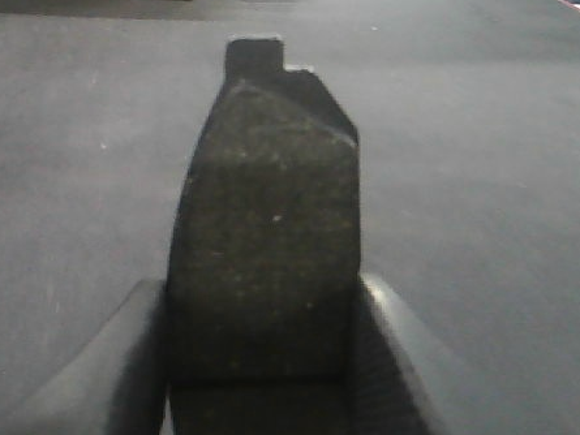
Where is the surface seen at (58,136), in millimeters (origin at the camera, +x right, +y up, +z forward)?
(-245, 86, 663)

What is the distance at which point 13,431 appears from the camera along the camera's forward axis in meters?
0.07

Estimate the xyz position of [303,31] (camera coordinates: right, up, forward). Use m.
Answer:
(0.022, 0.302, 1.022)

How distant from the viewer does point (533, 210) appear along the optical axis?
0.63 metres

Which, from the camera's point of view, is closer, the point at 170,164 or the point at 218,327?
the point at 218,327

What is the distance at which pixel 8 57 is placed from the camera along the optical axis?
2.704ft

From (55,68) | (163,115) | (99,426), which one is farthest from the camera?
(55,68)

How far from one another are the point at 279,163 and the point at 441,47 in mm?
963

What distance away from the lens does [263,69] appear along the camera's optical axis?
0.11 m

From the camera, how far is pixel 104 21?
97.7 centimetres

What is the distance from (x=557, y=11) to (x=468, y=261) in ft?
2.94

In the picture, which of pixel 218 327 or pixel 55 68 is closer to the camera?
pixel 218 327

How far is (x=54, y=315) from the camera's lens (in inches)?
17.95

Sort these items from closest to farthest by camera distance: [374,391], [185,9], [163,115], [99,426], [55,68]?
[99,426] → [374,391] → [163,115] → [55,68] → [185,9]

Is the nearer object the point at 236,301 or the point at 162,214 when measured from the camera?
the point at 236,301

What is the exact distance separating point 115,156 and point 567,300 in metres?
0.43

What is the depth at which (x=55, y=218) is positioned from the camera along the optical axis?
546 mm

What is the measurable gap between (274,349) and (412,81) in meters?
0.81

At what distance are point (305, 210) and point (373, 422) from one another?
37mm

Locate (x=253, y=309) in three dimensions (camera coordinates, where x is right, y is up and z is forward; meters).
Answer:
(-0.007, -0.017, 0.119)

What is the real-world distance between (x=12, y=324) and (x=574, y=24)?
43.41 inches

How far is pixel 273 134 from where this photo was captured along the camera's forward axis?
0.11 meters

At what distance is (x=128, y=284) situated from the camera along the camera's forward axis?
1.604 feet
